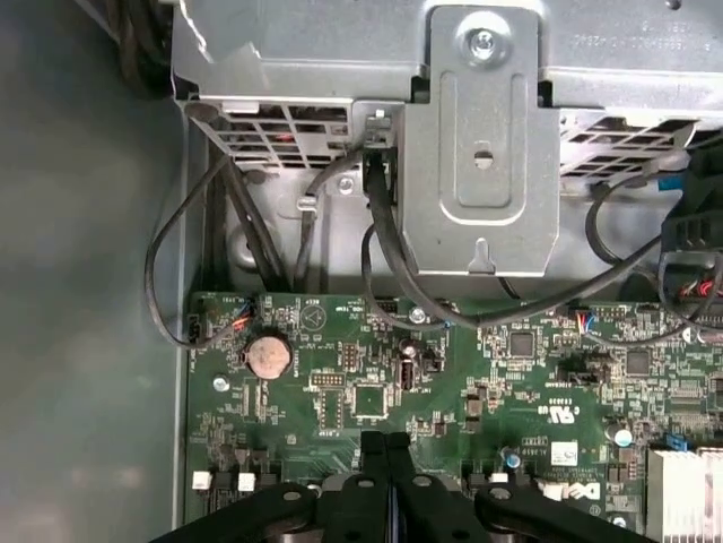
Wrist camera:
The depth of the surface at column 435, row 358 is 21.7 cm.
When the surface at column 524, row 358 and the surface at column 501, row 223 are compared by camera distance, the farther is the surface at column 524, row 358.
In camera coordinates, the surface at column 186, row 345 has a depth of 19.4 cm.
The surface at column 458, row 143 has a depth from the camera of 13.8 cm.
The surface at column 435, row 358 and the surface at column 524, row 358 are 4.4 cm apart.
